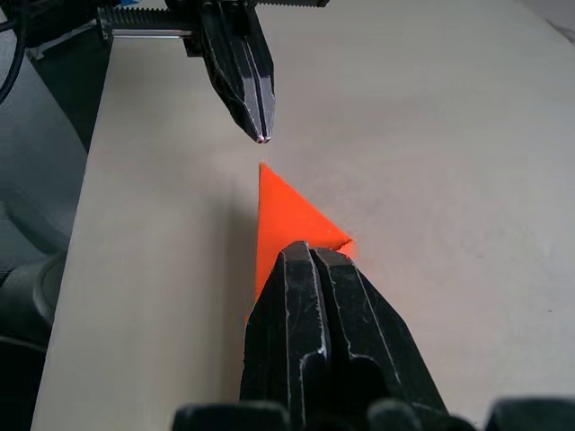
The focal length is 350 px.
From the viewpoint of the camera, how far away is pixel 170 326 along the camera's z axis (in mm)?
176

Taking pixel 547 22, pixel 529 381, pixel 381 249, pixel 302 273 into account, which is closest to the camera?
pixel 302 273

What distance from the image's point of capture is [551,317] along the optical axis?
16.7 cm

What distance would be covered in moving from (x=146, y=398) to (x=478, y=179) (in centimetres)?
21.6

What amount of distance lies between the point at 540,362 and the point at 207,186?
0.648 feet

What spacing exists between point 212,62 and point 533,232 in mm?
193

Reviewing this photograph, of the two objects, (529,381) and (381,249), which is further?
(381,249)

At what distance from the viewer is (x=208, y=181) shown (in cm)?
22.7

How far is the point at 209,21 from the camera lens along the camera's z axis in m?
0.172

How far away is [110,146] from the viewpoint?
0.814 ft

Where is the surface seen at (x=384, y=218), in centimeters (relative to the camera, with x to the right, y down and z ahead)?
(5.6, 0.3, 20.5)

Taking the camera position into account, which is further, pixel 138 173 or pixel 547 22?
pixel 547 22

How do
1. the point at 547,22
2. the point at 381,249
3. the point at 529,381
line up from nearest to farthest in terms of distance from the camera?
the point at 529,381
the point at 381,249
the point at 547,22

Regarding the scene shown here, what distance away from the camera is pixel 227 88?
16.8 centimetres

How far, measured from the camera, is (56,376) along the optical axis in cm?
16.4

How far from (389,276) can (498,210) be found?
0.257 feet

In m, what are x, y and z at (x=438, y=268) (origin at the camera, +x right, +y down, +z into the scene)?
(0.080, 0.029, 0.186)

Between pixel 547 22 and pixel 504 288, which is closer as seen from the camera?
pixel 504 288

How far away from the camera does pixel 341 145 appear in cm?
23.8

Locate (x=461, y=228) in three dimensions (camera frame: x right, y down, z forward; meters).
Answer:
(0.098, 0.009, 0.197)

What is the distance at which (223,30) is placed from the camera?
17.2 cm

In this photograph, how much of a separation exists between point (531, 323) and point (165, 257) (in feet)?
0.624
